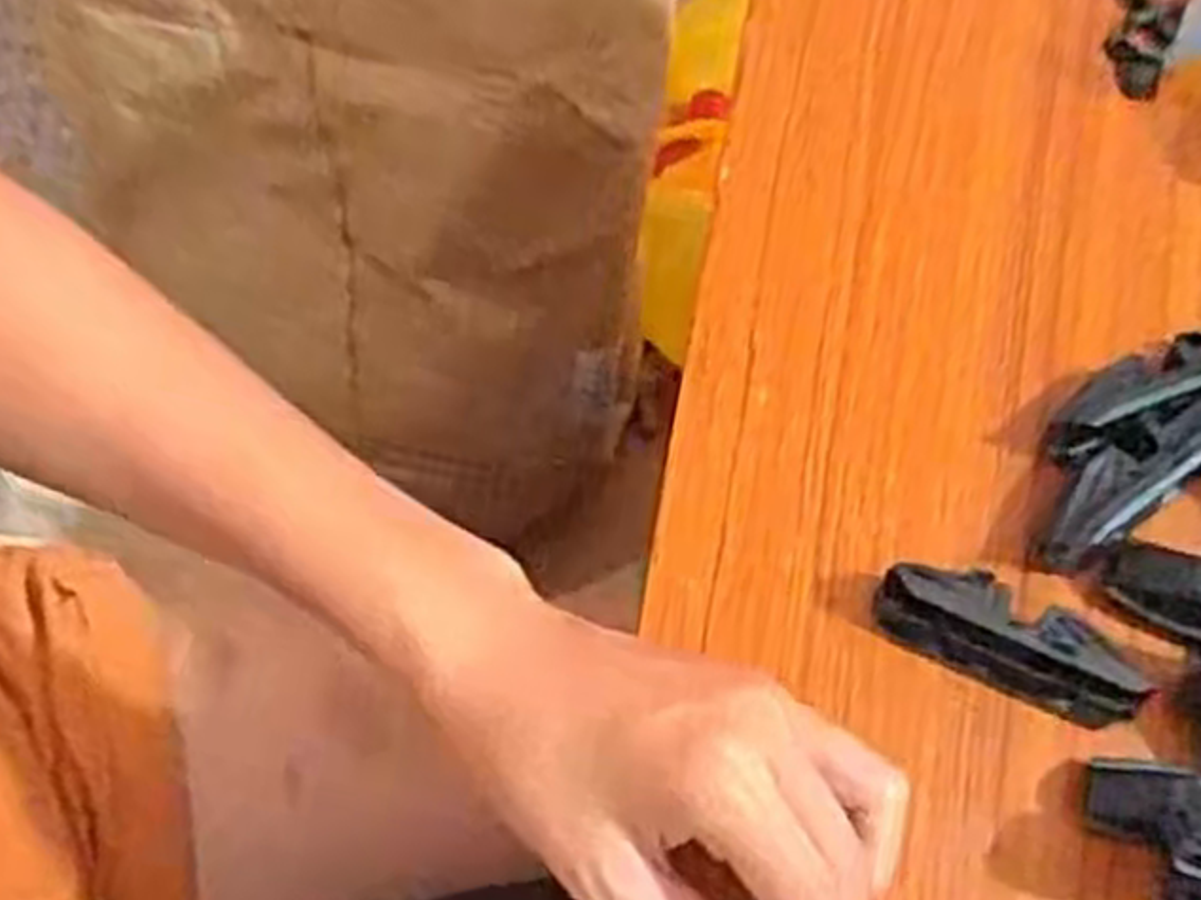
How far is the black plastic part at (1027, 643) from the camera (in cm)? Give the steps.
Endpoints: (879, 577), (1149, 702)
Real size ≈ 7.6 cm
Apparent size = √((1149 − 879)² + (702 − 577)²) = 298 px
Focal length ≈ 1420 px
Depth = focal length × real size / apparent size = 1420 × 7.6 / 298 = 36.2 cm
